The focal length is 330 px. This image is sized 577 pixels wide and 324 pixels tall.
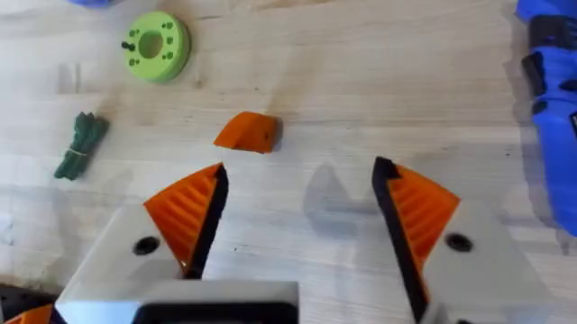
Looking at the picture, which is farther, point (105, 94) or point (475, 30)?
point (105, 94)

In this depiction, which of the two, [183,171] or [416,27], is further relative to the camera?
[183,171]

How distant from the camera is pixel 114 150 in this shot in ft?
1.45

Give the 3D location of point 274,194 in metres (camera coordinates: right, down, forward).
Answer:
(-0.020, 0.042, 0.369)

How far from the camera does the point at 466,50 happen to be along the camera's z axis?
323 millimetres

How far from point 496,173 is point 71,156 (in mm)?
499

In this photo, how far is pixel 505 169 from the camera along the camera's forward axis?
0.999 ft

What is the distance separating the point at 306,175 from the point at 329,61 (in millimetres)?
129

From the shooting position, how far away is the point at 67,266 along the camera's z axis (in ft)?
1.49

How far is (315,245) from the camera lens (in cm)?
35.1

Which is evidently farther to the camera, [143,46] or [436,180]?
[143,46]

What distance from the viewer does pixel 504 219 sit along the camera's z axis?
0.30 meters

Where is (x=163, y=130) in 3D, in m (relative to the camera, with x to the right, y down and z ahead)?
(-0.164, -0.035, 0.421)

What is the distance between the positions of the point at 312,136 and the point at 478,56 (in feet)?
0.59

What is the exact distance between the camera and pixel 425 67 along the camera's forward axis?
333mm

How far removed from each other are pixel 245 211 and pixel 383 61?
223 millimetres

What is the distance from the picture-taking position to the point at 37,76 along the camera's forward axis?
498 millimetres

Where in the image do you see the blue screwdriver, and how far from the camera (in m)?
[550, 99], 0.269 m

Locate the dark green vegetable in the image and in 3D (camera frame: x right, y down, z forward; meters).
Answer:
(78, 143), at (-0.281, -0.019, 0.435)
